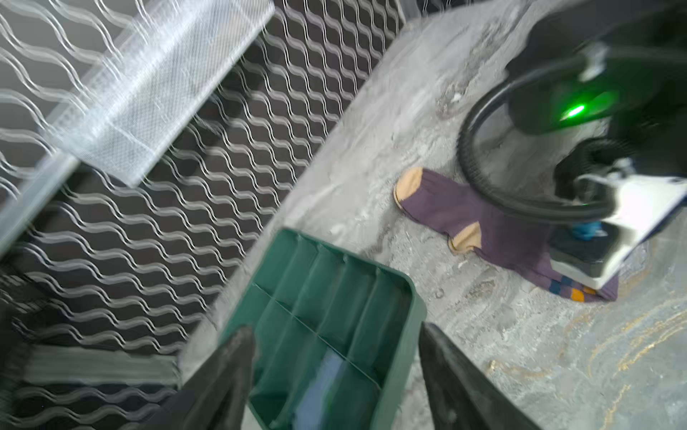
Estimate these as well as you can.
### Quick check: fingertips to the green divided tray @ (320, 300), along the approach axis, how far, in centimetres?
24.0 cm.

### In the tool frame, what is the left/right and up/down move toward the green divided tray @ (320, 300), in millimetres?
Left: 26 mm, down: 242 mm.

